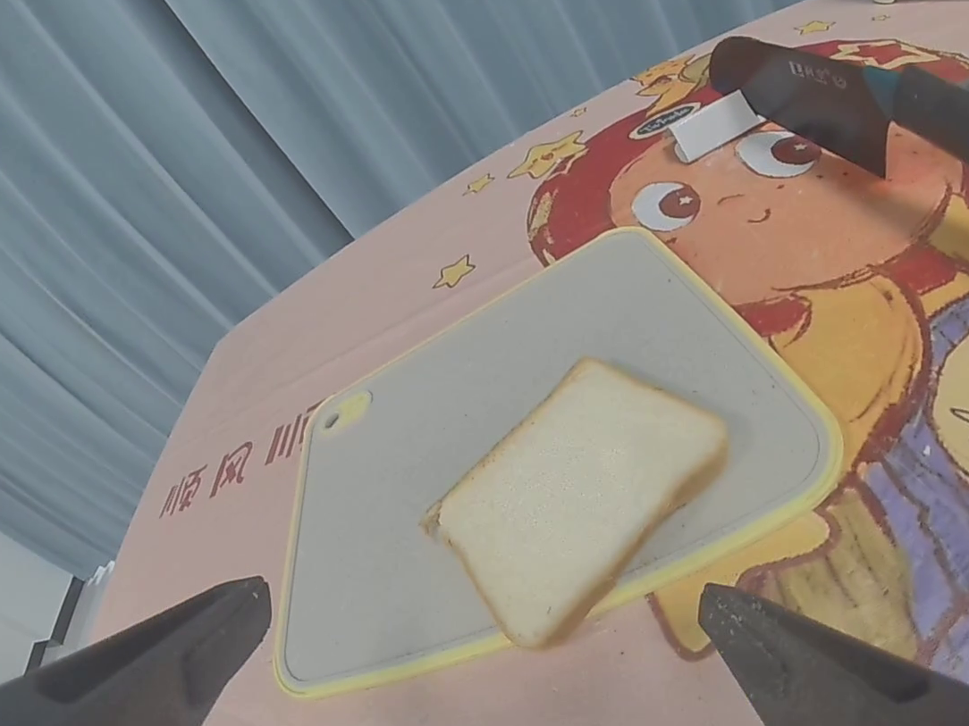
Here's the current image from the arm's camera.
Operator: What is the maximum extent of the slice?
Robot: 4.0 in
